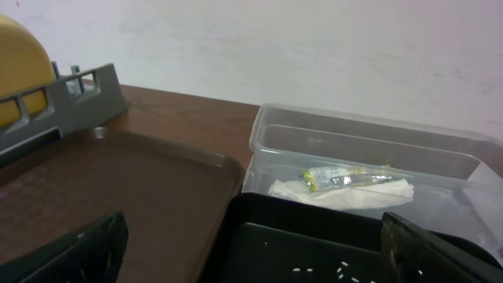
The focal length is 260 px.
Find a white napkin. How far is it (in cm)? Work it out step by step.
Location: (390, 193)
Edge pixels: (271, 195), (413, 194)
Apparent size = √((413 − 271)² + (195 − 194)²) = 142 px
Real size ≈ 19.3 cm
Depth = focal length × real size ÷ apparent size = 260 × 19.3 ÷ 142 = 35.3 cm
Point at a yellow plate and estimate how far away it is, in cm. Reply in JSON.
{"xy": [25, 66], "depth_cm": 33.7}
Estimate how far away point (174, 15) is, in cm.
55.6
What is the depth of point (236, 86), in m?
0.610
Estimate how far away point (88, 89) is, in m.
0.449
